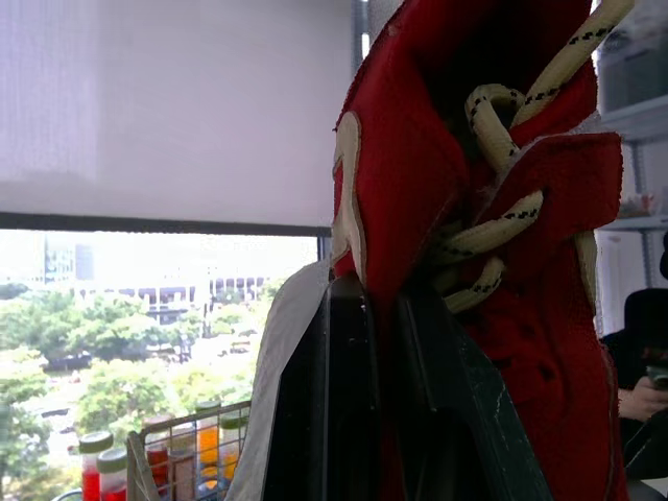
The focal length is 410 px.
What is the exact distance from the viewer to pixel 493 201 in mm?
81

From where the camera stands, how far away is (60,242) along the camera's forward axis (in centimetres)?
88.5

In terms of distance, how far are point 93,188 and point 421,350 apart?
1009mm

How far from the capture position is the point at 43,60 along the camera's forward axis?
0.836 m

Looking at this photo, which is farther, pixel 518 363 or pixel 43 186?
pixel 43 186

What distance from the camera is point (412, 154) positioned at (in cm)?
7.5

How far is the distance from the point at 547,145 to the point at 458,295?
3.4 cm

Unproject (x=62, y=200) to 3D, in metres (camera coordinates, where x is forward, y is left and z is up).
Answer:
(0.872, 0.588, 0.102)

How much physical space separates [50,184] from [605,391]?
102.7 centimetres

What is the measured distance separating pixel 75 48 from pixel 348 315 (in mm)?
1059

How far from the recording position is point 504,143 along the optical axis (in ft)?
0.267

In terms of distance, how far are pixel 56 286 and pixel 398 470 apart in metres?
1.023

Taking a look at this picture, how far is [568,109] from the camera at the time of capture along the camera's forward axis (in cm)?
7.9

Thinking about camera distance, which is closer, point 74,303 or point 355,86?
point 355,86

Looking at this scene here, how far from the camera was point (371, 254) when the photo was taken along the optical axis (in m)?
0.080

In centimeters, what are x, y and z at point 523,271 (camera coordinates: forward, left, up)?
(9.1, -4.1, -0.5)

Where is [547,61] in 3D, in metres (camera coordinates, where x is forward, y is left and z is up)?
(0.088, -0.045, 0.040)

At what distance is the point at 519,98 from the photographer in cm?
8.4

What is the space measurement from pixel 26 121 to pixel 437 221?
1.026 m

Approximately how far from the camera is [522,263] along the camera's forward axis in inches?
3.54

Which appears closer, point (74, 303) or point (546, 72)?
point (546, 72)
